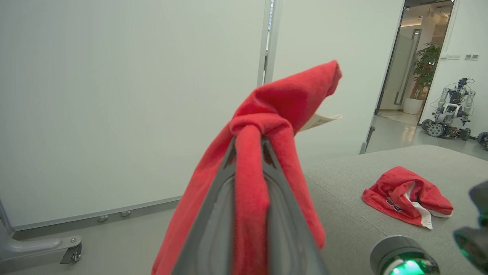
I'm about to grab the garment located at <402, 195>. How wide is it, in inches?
4.6
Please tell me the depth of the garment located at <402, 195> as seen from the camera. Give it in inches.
17.6
